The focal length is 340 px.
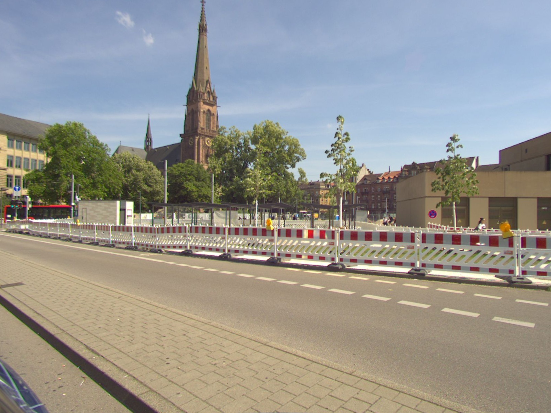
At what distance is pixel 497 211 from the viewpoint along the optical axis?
74.7ft

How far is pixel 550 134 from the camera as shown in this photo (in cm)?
2410

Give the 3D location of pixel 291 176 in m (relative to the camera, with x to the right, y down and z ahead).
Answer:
(3.30, -6.12, 72.28)

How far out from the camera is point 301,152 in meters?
68.7

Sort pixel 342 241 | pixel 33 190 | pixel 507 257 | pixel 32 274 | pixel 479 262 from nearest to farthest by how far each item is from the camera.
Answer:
pixel 32 274 → pixel 342 241 → pixel 479 262 → pixel 507 257 → pixel 33 190

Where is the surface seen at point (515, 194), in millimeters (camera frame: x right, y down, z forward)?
(15777, -752, 22355)

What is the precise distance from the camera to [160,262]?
11.6 m

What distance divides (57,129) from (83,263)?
72.7m

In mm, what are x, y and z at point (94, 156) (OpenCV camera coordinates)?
(-37119, -10002, 71089)

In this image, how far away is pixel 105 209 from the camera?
30.8 meters

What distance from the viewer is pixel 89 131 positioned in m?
74.6

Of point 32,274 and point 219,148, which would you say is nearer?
point 32,274

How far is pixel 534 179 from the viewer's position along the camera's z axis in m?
22.3

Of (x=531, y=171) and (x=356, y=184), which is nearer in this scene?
(x=356, y=184)

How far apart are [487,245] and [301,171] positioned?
208 ft

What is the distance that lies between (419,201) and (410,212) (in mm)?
2574

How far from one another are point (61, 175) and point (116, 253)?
209 feet

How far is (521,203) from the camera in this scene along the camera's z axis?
22.3 meters

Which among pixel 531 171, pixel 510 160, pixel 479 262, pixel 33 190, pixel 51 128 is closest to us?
pixel 479 262

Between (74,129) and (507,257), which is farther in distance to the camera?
(74,129)

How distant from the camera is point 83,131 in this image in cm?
7575

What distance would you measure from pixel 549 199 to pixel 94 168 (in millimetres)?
74617

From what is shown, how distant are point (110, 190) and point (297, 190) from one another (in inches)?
1625
